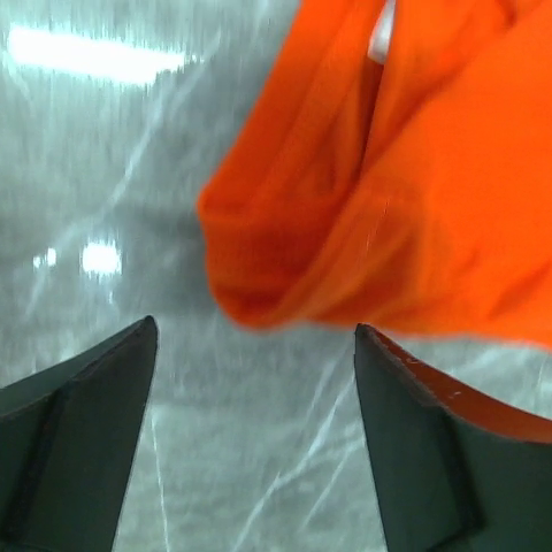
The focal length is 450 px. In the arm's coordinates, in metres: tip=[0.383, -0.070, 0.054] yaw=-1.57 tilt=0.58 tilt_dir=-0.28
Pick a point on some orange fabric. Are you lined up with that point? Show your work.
Orange fabric: pixel (449, 190)
Spot straight below the gripper: (245, 304)
Gap right in the picture ≈ 0.074 m
Gap up in the picture ≈ 0.043 m
Picture right, in the arm's axes = (cos(yaw), sin(yaw)) = (cos(-1.57), sin(-1.57)) = (0.001, -1.000)
Picture up, in the arm's axes = (-sin(yaw), cos(yaw)) = (1.000, 0.001)
Move = gap right × picture right + gap up × picture up = 0.074 × (0.001, -1.000) + 0.043 × (1.000, 0.001) = (0.043, -0.074) m
Goal = tip + move = (0.383, -0.070) + (0.043, -0.074) = (0.426, -0.144) m
Distance to move = √(0.043² + (-0.074)²) = 0.086 m
Lined up (within 0.02 m)? 0.086 ≥ 0.02, so no
